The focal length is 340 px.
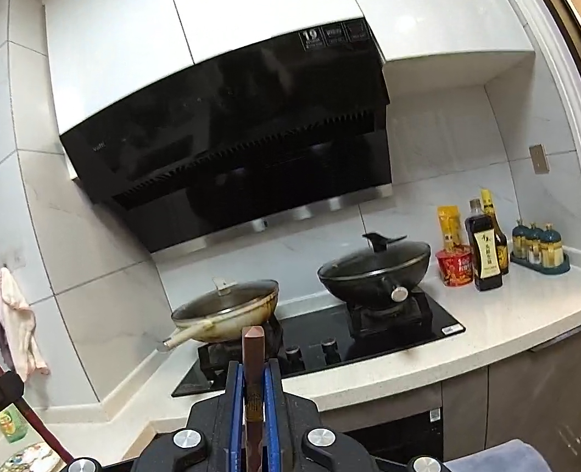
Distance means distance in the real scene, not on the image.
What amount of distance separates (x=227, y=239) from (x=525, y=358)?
3.252 ft

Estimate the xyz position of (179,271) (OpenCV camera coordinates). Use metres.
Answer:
(-0.424, 0.133, 1.256)

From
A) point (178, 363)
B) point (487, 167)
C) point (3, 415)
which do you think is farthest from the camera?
point (487, 167)

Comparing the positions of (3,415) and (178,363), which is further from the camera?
(178,363)

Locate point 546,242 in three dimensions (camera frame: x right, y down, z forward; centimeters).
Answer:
(81.2, -1.8, 85.5)

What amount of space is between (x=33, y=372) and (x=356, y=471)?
3.375 feet

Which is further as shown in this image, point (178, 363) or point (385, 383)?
point (178, 363)

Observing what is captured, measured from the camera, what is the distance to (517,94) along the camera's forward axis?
0.920 metres

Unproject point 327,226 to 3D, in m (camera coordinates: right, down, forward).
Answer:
(0.129, -0.035, 1.205)

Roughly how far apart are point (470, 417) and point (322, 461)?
31.42 inches

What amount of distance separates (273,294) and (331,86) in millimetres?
572

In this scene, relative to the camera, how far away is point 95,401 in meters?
0.693

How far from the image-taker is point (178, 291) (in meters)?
1.266

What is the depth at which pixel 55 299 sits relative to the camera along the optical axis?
0.674 m

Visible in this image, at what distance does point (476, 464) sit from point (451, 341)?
345mm

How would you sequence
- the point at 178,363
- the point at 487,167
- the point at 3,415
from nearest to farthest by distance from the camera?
the point at 3,415 < the point at 178,363 < the point at 487,167

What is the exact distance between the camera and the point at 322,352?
0.831 m

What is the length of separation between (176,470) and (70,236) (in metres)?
0.941

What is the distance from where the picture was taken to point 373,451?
0.657 m

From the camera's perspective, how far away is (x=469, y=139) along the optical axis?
3.751 feet

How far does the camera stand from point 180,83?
77.7cm

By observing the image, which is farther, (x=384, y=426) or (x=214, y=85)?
(x=214, y=85)

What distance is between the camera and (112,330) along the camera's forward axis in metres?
0.860
